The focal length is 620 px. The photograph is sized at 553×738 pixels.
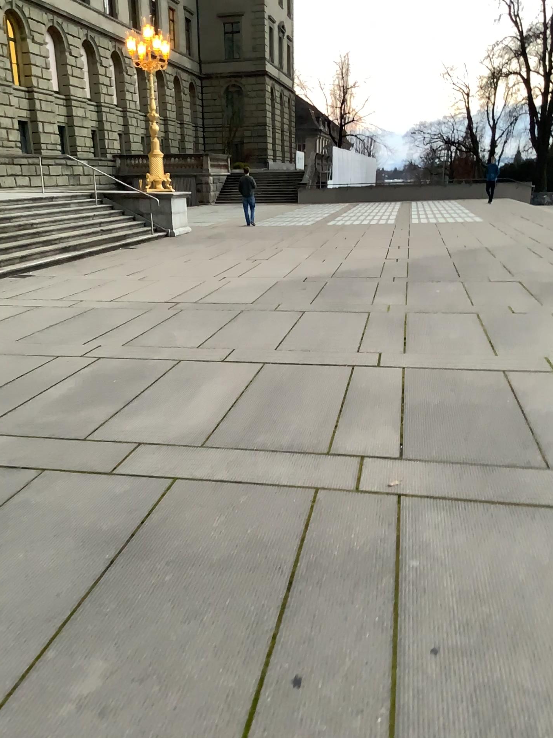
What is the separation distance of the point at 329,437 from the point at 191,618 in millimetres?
1691

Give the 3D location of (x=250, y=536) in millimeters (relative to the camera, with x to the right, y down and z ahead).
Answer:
(-112, 724, 2679)

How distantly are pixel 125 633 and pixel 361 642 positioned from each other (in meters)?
0.80

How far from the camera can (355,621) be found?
2159 mm

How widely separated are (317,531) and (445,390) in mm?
2101

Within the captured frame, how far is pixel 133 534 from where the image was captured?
2713 millimetres

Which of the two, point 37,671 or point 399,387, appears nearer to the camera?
point 37,671

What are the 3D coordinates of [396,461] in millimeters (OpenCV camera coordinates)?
(652, 502, 3378)

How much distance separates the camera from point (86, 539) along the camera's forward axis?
267 cm

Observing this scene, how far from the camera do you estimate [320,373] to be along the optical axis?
4.86 meters

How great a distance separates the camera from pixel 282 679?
75.2 inches

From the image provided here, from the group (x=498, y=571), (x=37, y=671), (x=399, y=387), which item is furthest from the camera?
(x=399, y=387)

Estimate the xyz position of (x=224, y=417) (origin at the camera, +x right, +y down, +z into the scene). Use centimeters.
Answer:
(-34, 32, 404)

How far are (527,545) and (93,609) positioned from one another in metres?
1.74

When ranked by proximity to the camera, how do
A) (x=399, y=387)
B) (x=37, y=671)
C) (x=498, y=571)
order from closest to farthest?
(x=37, y=671)
(x=498, y=571)
(x=399, y=387)

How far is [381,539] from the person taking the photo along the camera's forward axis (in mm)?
2639

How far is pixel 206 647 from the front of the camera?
2047 mm

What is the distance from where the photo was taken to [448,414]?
4.03 metres

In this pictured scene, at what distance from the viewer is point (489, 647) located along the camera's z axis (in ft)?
6.68

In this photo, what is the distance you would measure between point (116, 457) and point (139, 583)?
1.20 m

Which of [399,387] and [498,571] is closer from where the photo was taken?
[498,571]

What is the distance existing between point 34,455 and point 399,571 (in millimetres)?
2170
